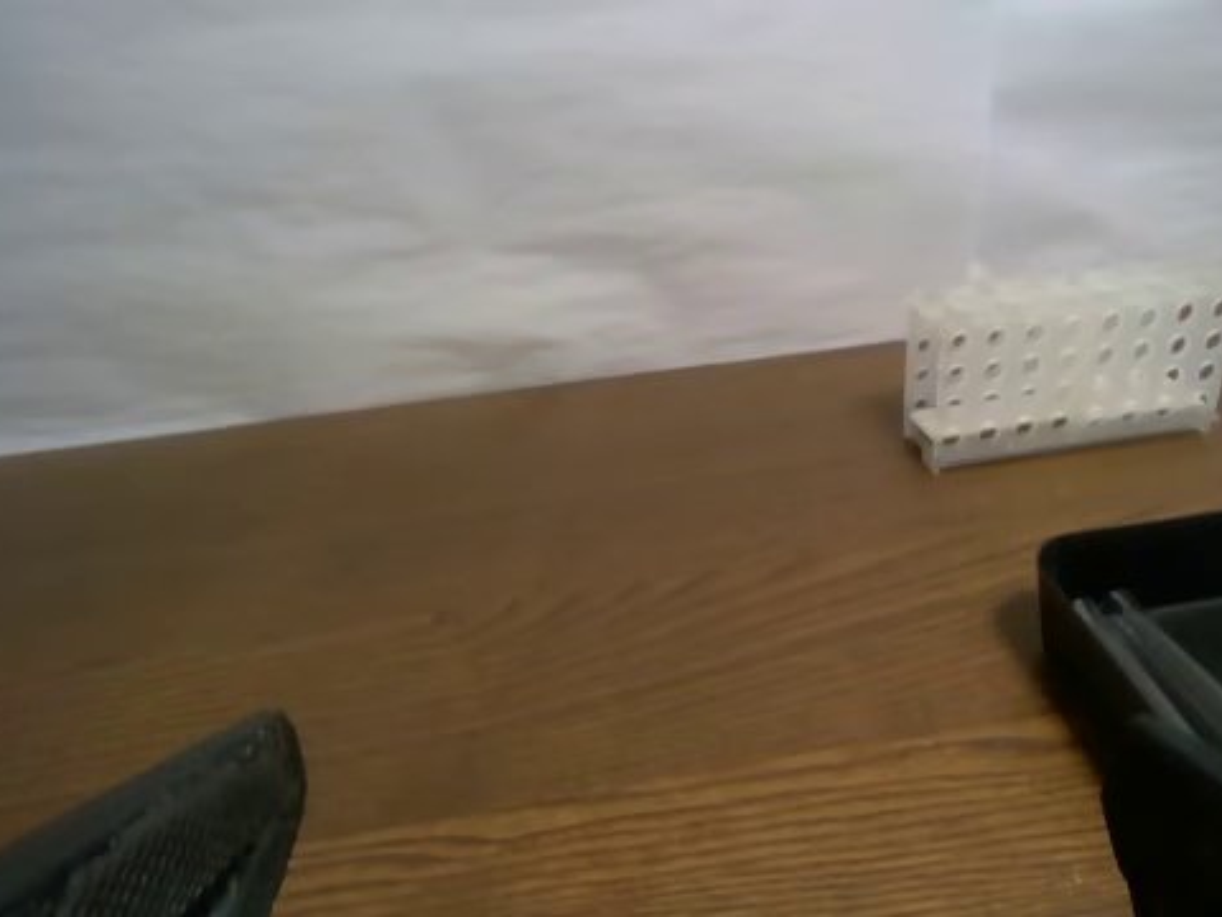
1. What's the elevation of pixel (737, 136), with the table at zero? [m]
0.162 m
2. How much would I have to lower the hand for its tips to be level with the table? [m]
0.173 m
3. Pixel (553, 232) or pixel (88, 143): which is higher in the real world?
pixel (88, 143)
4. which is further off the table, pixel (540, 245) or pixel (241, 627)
pixel (540, 245)
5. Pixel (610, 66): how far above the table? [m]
0.213 m
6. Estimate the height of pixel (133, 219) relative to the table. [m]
0.152 m
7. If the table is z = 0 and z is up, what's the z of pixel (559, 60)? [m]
0.220 m
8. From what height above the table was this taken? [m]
0.252 m
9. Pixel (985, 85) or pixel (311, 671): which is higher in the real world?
pixel (985, 85)
